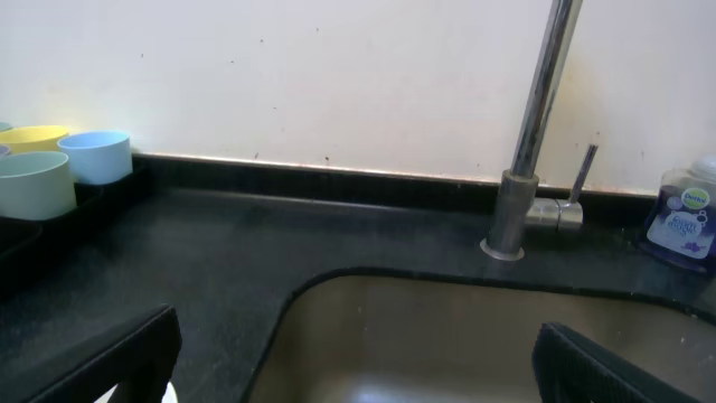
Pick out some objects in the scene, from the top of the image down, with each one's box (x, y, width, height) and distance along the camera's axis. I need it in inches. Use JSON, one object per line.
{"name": "metal faucet", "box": [480, 0, 117, 261], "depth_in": 15.0}
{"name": "yellow cup", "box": [0, 125, 68, 29], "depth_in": 19.1}
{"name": "blue cup", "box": [57, 131, 75, 54], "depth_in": 17.2}
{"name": "light green cup", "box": [0, 151, 76, 70], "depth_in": 14.4}
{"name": "purple soap bottle", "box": [639, 156, 77, 119], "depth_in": 15.9}
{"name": "black tray", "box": [0, 166, 152, 133], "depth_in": 12.9}
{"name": "sink basin", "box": [248, 277, 468, 126], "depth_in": 14.6}

